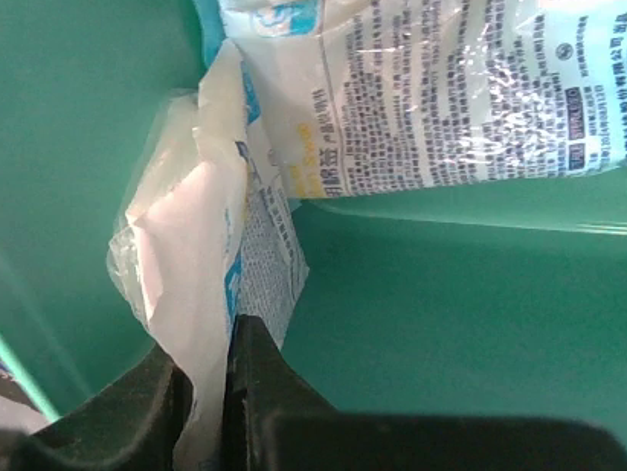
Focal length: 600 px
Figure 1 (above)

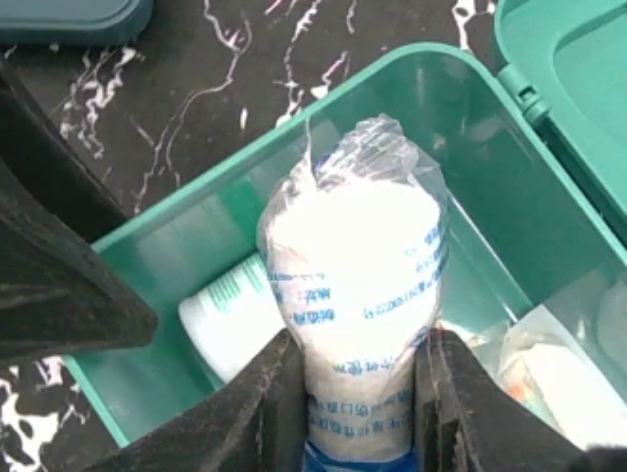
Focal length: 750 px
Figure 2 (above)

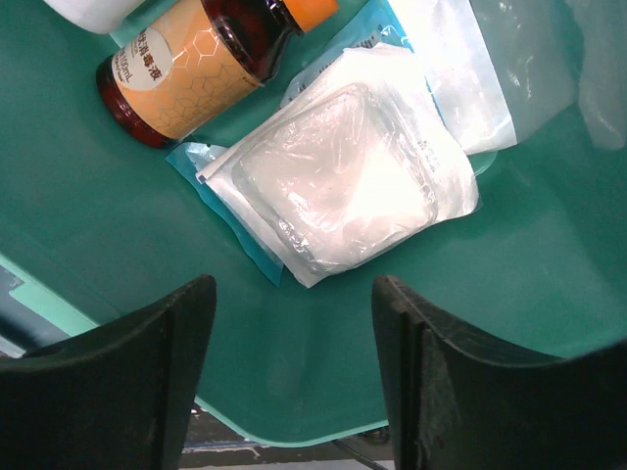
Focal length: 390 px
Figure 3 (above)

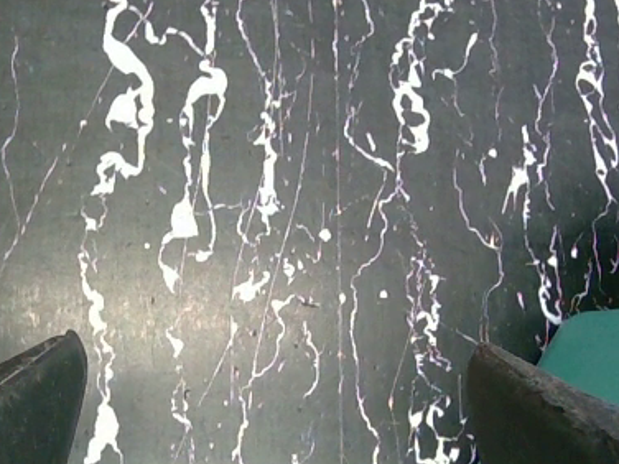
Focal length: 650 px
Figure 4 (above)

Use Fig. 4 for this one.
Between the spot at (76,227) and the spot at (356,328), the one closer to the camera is the spot at (76,227).
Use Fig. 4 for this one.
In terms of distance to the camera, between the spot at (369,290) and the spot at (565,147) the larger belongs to the spot at (565,147).
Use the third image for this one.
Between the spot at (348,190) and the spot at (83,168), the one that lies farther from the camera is the spot at (348,190).
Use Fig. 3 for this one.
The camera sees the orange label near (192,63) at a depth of 5.7 inches.
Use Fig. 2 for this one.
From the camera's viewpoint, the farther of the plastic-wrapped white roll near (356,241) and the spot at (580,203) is the spot at (580,203).
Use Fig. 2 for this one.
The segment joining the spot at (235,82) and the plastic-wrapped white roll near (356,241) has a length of 10.4 inches.
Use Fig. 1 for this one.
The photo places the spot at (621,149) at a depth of 5.9 inches.
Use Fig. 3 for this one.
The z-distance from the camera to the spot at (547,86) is 6.3 inches.
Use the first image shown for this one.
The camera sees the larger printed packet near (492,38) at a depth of 5.7 inches.
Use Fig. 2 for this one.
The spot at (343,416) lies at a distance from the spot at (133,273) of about 5.5 inches.
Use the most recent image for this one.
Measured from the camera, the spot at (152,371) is 12.0 inches away.
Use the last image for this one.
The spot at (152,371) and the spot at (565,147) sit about 12.4 inches from each other.
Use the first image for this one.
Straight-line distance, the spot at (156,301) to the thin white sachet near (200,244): 0.5 inches.
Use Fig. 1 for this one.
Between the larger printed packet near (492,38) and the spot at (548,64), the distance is 0.6 inches.
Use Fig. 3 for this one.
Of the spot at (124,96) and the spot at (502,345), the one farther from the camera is the spot at (124,96).
